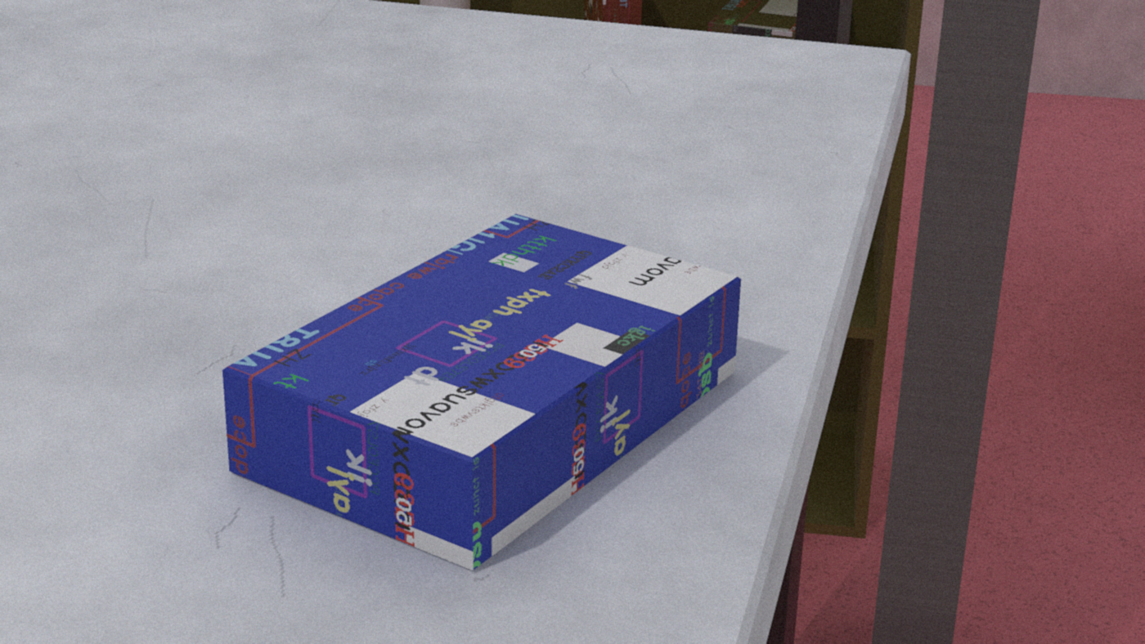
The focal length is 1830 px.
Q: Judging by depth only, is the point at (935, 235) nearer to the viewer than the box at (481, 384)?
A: No
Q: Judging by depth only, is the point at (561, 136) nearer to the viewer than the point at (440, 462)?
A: No
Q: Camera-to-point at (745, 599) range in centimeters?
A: ~38.9 cm
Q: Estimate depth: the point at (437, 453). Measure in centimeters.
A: ~38.8 cm
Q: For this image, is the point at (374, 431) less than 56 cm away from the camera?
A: Yes
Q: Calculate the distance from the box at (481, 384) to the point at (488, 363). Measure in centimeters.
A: ~1.1 cm
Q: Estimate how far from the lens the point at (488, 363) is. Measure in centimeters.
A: ~42.2 cm
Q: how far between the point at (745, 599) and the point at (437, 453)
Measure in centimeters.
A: ~7.2 cm
